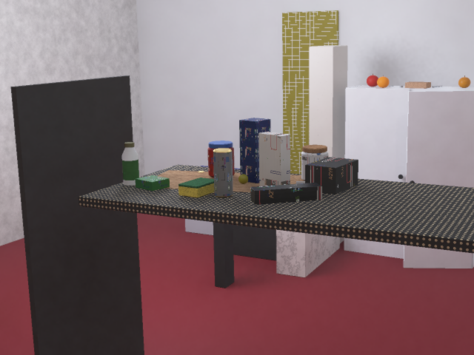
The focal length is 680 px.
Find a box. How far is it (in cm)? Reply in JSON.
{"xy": [152, 183], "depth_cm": 198.8}
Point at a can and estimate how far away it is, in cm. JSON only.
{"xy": [223, 172], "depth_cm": 187.7}
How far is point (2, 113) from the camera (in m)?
4.276
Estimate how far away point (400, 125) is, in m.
3.783
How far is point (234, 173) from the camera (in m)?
2.183
